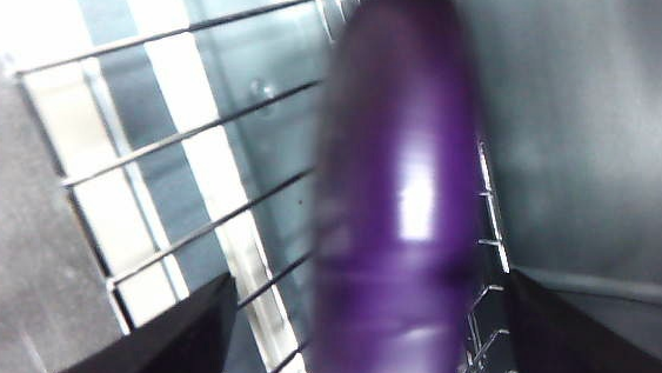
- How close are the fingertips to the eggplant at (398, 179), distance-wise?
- 28 mm.
